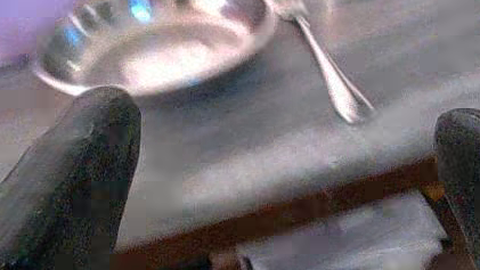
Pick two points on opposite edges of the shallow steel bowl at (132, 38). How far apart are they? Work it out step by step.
Physical size: about 15.5 cm
Edges: (41, 53), (277, 17)
Size in pixels = sqrt((277 - 41)^2 + (53 - 17)^2) = 239 px
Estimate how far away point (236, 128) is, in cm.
25.7
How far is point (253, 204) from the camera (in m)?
0.22
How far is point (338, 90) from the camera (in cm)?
27.1
